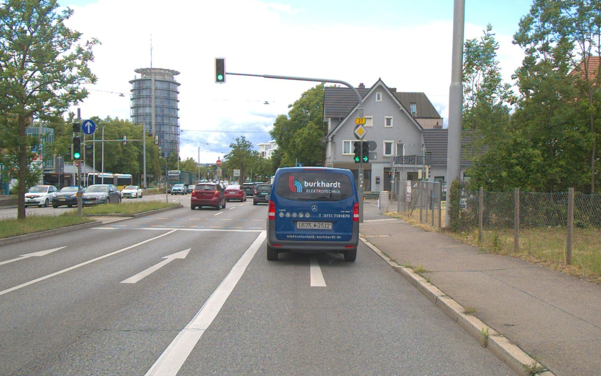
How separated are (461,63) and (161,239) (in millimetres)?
9896

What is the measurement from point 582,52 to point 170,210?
862 inches

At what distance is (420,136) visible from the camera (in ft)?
191

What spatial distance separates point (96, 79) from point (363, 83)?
50.7 m

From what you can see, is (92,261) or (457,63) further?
(457,63)

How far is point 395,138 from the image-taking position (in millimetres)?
58048

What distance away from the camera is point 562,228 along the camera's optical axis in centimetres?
1499

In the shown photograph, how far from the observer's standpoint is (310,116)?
74383 millimetres

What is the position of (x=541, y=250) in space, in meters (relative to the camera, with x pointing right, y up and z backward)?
(4.72, -1.17, -10.58)

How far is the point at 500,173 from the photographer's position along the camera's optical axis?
50.9ft

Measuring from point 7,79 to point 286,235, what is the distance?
1031 cm

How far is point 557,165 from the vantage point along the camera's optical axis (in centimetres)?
1536

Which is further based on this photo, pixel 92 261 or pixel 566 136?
pixel 566 136

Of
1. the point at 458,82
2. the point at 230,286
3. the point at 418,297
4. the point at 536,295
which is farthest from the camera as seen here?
the point at 458,82

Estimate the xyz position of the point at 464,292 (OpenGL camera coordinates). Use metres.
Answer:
(2.23, -1.35, -7.38)

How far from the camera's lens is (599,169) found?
597 inches

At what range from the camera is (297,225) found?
33.6ft

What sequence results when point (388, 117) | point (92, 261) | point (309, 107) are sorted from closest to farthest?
point (92, 261), point (388, 117), point (309, 107)

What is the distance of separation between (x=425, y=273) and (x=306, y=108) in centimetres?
6766

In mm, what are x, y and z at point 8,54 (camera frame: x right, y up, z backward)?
(-8423, 3671, -16011)

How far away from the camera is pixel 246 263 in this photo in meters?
10.8

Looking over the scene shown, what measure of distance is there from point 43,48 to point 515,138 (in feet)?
45.0

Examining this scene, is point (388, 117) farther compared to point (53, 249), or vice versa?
point (388, 117)
